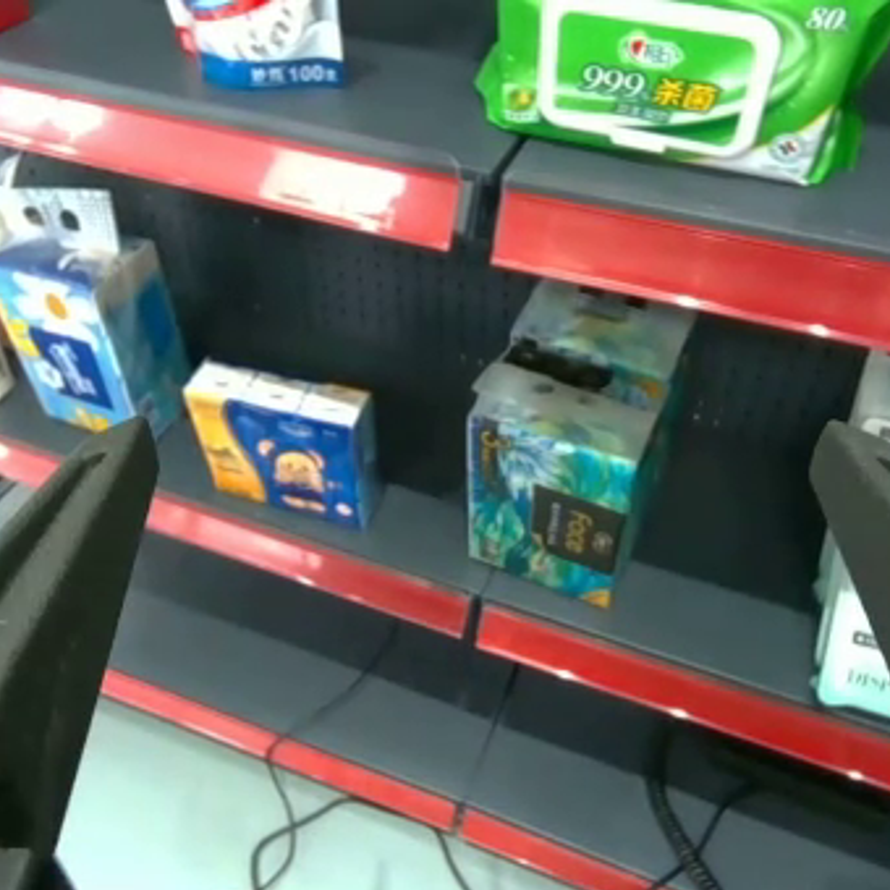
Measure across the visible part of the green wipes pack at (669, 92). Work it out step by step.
Real span ≈ 18.9 cm
Edges: (482, 92), (852, 92)
Apparent span = 852 - 482 = 370 px
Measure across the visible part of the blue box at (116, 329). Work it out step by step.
Real span ≈ 14.9 cm
Edges: (21, 358), (171, 313)
Apparent span = sqrt((171 - 21)^2 + (358 - 313)^2) = 157 px
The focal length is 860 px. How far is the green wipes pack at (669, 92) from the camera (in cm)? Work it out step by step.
Distance = focal length * real span / apparent span = 860 * 18.9 / 370 = 43.9 cm
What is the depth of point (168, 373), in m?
0.841
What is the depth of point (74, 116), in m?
0.526
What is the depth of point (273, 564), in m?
0.786
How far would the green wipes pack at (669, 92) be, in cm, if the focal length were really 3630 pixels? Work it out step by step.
Distance = focal length * real span / apparent span = 3630 * 18.9 / 370 = 185.4 cm
